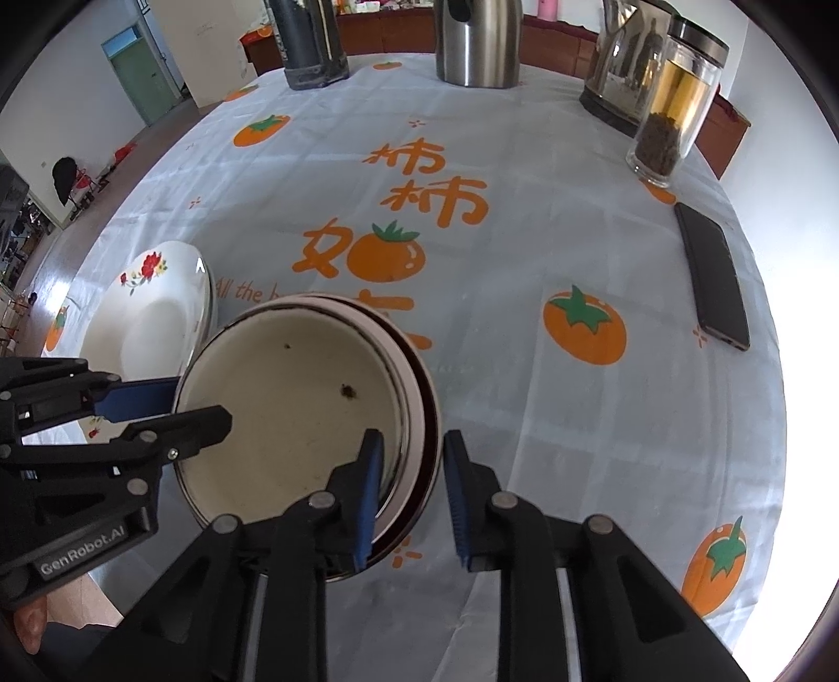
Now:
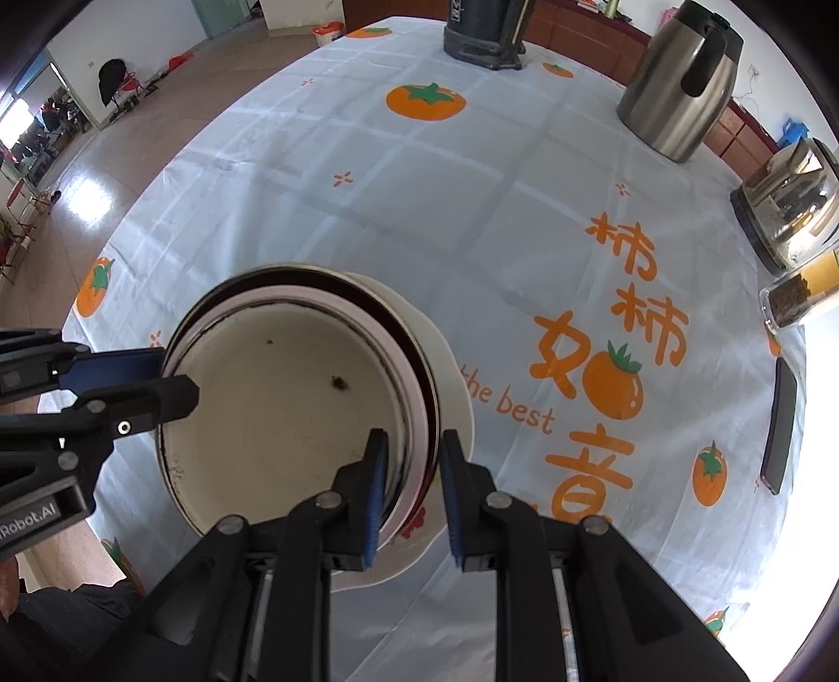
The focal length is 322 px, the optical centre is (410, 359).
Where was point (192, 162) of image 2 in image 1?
[116, 225]
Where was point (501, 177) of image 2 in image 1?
[297, 157]
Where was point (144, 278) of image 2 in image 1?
[84, 308]
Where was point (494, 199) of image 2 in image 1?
[288, 172]
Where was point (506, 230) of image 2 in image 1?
[291, 187]
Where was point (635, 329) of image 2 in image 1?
[405, 207]
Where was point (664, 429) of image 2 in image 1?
[467, 281]
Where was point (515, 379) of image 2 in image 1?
[282, 278]
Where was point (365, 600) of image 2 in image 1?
[183, 500]
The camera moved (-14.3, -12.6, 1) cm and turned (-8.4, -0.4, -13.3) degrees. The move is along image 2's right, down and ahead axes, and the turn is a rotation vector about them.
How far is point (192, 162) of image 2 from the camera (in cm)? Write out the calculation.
Same point in image 1: (116, 225)
Lens distortion: too large to triangulate
Estimated depth ~ 27.1 cm
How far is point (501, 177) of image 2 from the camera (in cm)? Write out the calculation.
Same point in image 1: (297, 157)
Lens distortion: too large to triangulate
Estimated depth ~ 24.3 cm
